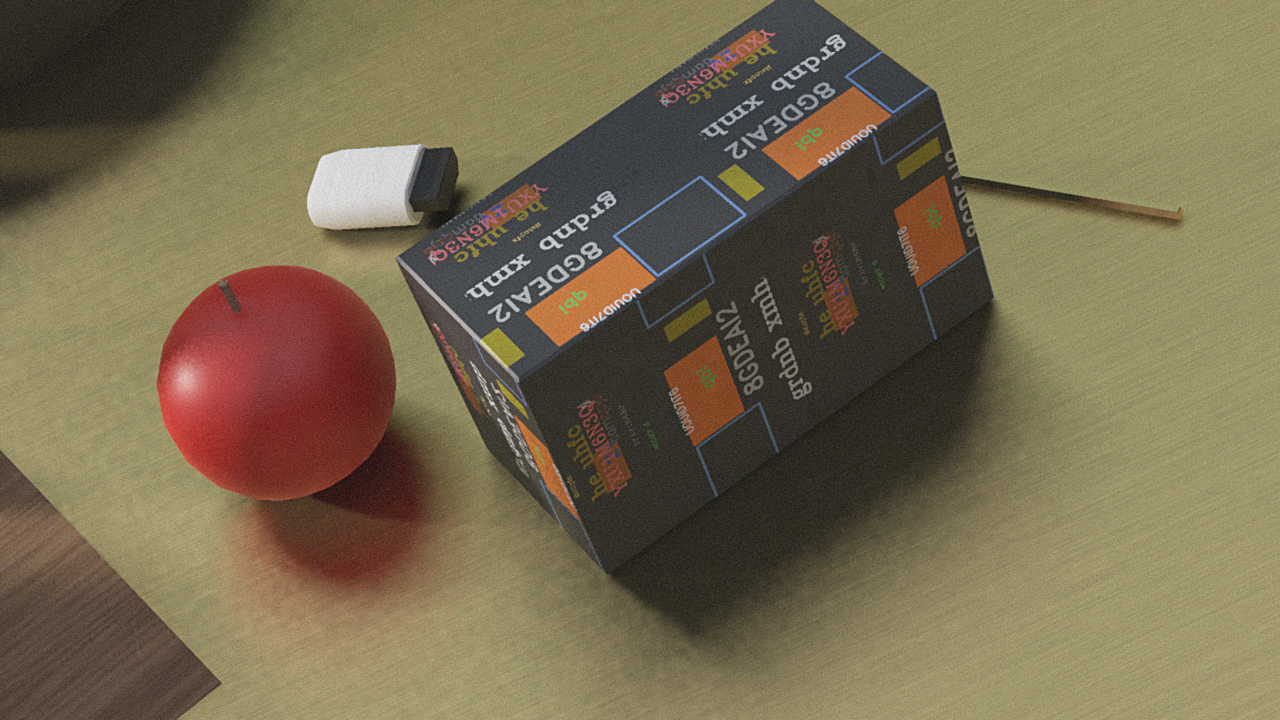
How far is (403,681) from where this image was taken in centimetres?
76.4

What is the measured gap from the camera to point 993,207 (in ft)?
2.68

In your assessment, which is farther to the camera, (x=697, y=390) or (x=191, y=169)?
(x=191, y=169)

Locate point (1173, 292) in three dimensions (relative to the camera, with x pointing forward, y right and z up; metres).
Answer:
(0.780, 0.137, 0.017)

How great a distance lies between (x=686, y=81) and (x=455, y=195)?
0.13 meters

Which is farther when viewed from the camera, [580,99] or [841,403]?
[580,99]

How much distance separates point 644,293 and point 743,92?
6.8 cm

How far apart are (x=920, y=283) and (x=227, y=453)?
183 mm

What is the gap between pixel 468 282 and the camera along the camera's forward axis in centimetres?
74.1

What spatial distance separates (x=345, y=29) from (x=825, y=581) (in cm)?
28.8

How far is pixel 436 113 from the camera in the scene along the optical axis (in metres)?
0.91

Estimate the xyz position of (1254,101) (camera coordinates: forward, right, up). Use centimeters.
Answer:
(81.7, 16.5, 6.9)

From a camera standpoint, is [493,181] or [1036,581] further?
[493,181]

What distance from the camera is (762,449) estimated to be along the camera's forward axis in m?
0.78

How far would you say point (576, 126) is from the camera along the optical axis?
2.907 feet

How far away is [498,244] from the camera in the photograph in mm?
747

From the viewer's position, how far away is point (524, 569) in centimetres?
77.8
